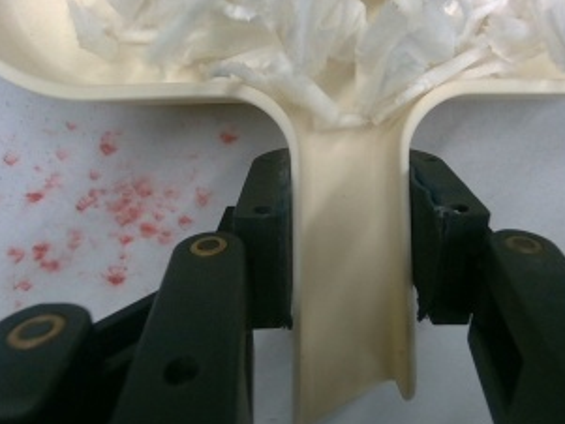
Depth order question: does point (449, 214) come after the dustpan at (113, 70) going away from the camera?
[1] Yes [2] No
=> [2] No
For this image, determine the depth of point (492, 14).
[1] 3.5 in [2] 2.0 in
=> [1] 3.5 in
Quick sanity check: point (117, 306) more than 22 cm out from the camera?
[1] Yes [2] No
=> [2] No
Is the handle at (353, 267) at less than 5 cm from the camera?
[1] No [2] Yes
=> [1] No
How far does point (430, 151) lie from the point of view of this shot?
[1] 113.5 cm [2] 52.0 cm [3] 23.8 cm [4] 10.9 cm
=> [4] 10.9 cm
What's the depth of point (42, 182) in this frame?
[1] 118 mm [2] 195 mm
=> [1] 118 mm
